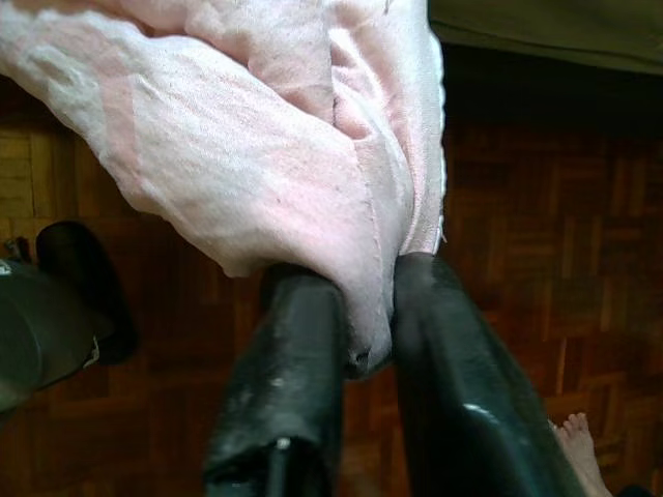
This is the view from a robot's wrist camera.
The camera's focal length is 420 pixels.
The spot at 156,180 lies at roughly 3.4 in from the camera.
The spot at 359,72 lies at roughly 3.9 in from the camera.
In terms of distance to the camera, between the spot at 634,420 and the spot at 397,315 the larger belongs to the spot at 634,420.
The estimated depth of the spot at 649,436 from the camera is 43.1 in.
